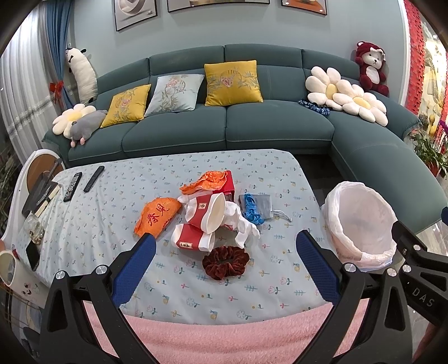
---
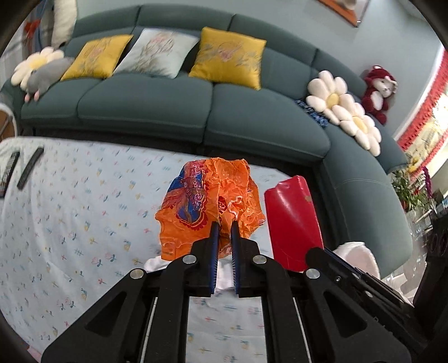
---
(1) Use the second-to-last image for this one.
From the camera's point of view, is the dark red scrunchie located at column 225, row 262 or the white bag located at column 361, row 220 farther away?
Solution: the white bag
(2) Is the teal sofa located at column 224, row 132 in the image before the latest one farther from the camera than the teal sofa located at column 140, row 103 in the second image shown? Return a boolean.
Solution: true
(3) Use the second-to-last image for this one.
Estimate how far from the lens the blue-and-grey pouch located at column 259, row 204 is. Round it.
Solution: approximately 0.41 m
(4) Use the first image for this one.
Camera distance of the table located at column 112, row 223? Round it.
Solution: approximately 0.41 m
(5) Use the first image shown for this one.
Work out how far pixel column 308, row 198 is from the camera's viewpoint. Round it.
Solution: approximately 0.43 m
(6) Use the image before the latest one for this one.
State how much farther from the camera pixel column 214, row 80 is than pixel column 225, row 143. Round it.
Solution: approximately 0.17 m
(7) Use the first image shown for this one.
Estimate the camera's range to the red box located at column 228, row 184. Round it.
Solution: approximately 0.42 m
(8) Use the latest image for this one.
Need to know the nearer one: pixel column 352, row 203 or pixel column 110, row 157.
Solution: pixel column 110, row 157
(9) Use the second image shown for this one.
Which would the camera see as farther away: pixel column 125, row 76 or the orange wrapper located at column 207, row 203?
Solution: pixel column 125, row 76
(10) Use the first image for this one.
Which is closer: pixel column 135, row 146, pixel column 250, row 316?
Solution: pixel column 250, row 316
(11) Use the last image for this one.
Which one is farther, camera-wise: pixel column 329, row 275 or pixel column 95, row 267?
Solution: pixel column 95, row 267
